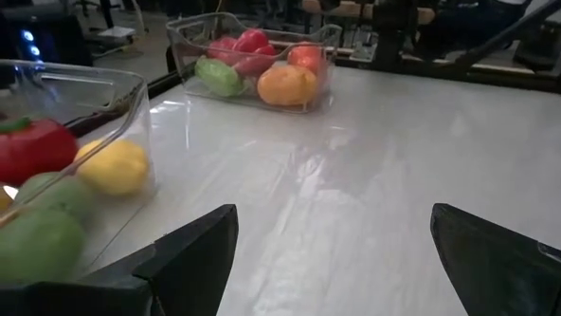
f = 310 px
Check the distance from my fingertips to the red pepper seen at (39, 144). 28.1 centimeters.
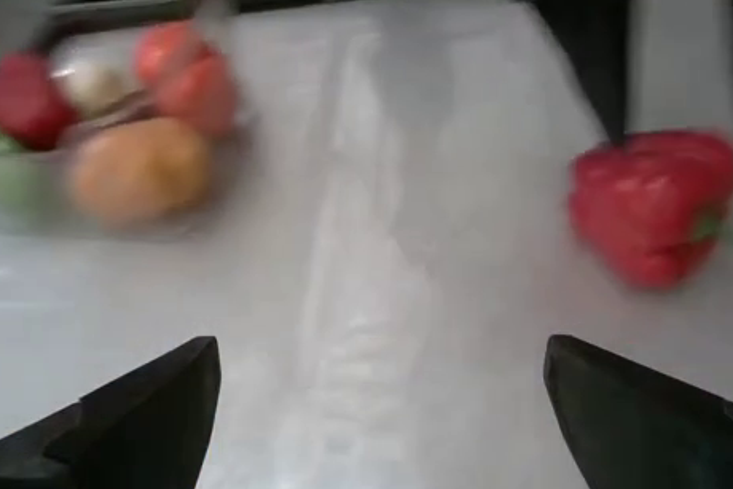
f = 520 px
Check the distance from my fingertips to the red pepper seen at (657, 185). 18.7 centimeters.
